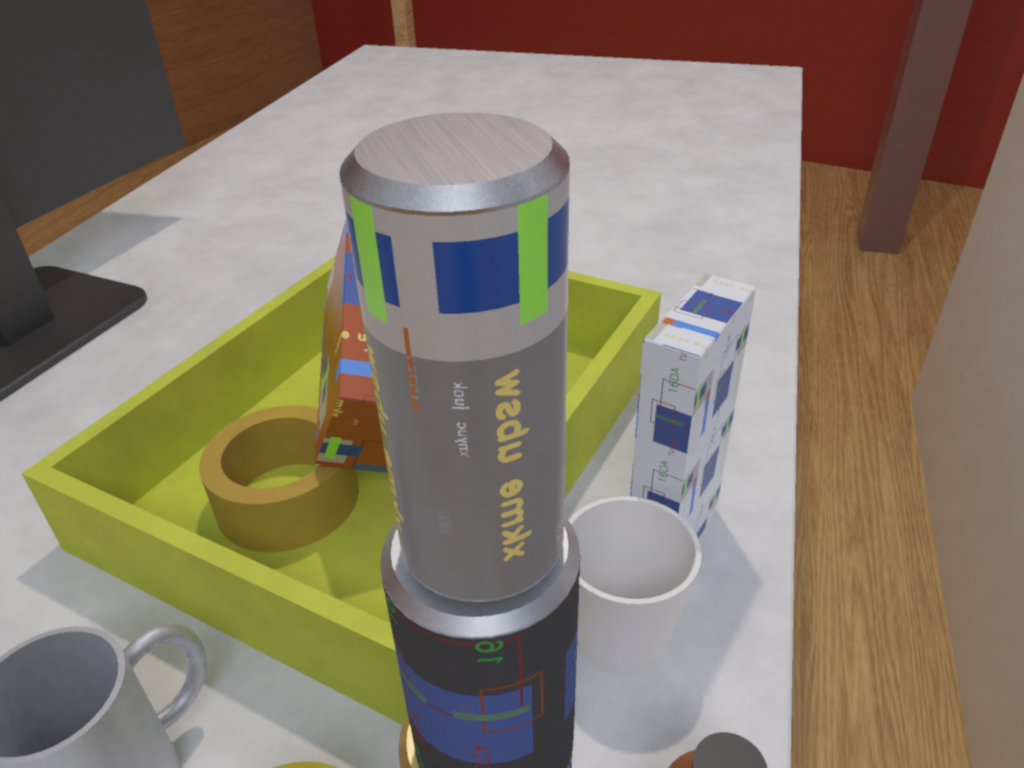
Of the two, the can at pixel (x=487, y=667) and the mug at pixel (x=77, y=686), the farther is the mug.
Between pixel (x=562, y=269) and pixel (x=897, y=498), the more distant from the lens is pixel (x=897, y=498).
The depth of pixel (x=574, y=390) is 58.6 centimeters.
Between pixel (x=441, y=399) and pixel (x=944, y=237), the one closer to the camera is pixel (x=441, y=399).
